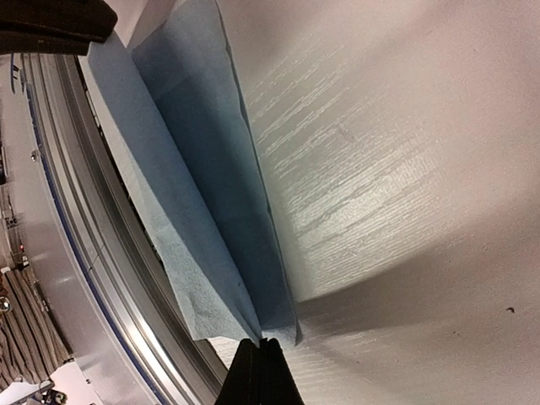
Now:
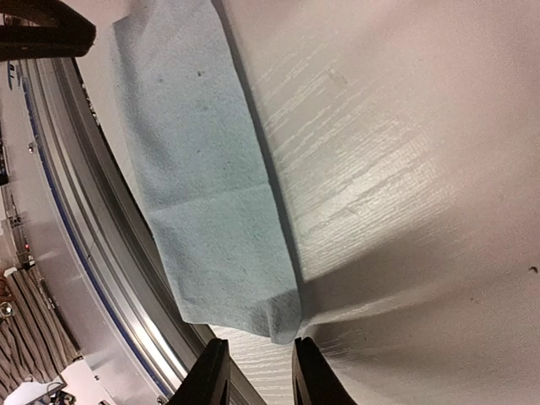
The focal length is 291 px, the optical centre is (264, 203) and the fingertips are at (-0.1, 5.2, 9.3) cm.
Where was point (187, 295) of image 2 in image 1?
[200, 309]
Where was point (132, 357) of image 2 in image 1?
[127, 364]
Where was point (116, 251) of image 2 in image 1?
[115, 258]
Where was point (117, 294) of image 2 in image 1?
[117, 302]
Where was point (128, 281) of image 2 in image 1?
[129, 290]
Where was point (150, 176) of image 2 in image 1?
[156, 194]
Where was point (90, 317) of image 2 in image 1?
[86, 322]
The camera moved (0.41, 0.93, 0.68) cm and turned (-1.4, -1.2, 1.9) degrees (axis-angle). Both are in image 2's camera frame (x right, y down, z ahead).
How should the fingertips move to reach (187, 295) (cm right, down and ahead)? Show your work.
Same point in image 1: (200, 309)
Lens distortion: too large to triangulate
Estimated depth ~ 11.8 cm
Right of the camera ~ -3.3 cm
Down from the camera ~ 4.0 cm
Offset = (right, down, depth) - fingertips = (-3.3, 4.0, 11.8) - (-0.1, 5.2, 9.3) = (-3.2, -1.2, 2.5) cm
Is that point where the fingertips would close? no
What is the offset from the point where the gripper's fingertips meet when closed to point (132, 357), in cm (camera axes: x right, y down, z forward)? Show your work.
Same point in image 1: (127, 364)
Lens distortion: too large to triangulate
Estimated depth ~ 18.4 cm
Right of the camera ~ -10.0 cm
Down from the camera ~ 11.7 cm
Offset = (right, down, depth) - fingertips = (-10.0, 11.7, 18.4) - (-0.1, 5.2, 9.3) = (-9.9, 6.5, 9.1) cm
Is that point where the fingertips would close? no
